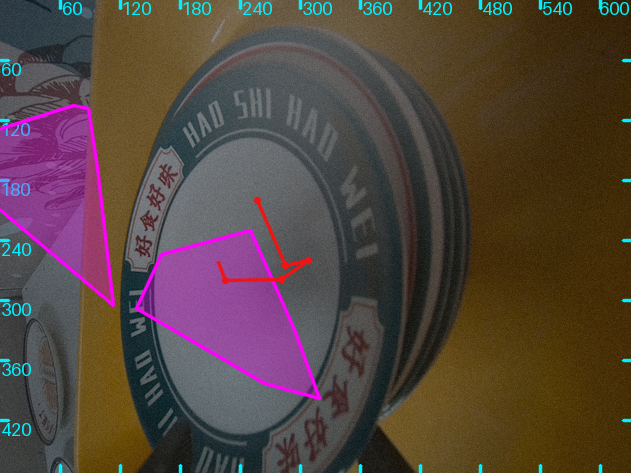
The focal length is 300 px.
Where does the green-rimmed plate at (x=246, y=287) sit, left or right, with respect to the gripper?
left

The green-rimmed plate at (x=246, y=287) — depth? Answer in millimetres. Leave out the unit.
132

